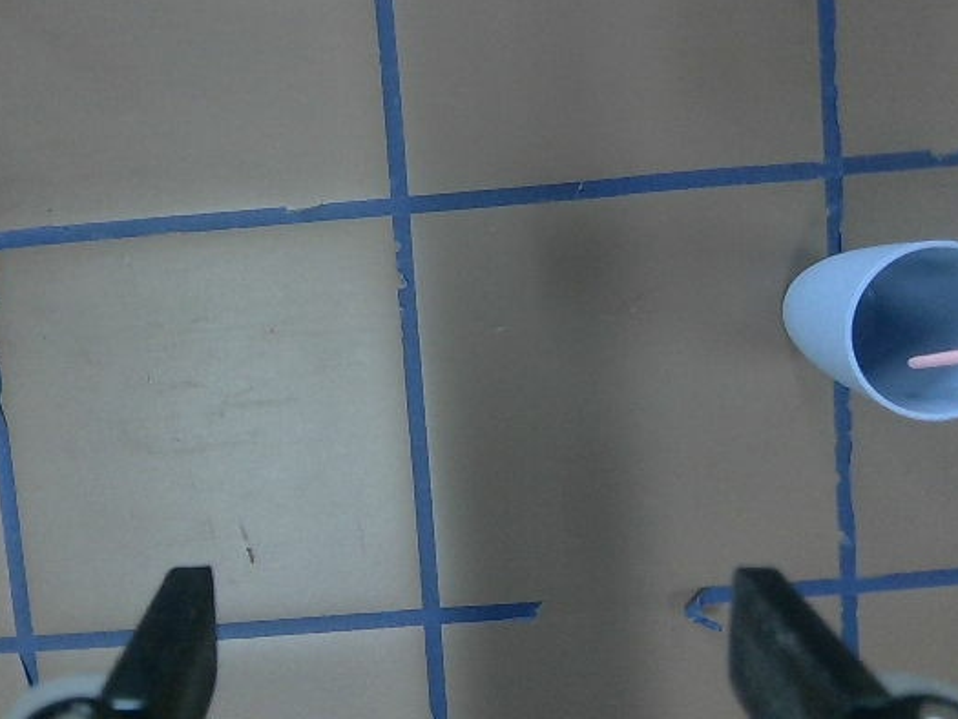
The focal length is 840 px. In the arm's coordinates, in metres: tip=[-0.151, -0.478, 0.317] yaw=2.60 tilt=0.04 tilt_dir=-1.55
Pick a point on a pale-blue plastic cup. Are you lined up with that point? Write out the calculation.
Pale-blue plastic cup: pixel (843, 291)
Going straight down, the gripper lands at: (436, 346)
Offset right in the image ≈ 0.186 m
Offset up in the image ≈ 0.036 m
Image right, in the arm's axes = (cos(yaw), sin(yaw)) = (cos(2.60), sin(2.60)) = (-0.857, 0.516)
Image up, in the arm's axes = (-sin(yaw), cos(yaw)) = (-0.516, -0.857)
Move = offset right × image right + offset up × image up = 0.186 × (-0.857, 0.516) + 0.036 × (-0.516, -0.857) = (-0.178, 0.065) m
Target = tip + move = (-0.151, -0.478) + (-0.178, 0.065) = (-0.329, -0.413) m
Length of the move = √((-0.178)² + 0.065²) = 0.189 m
Lined up (within 0.02 m)? 0.189 ≥ 0.02, so no
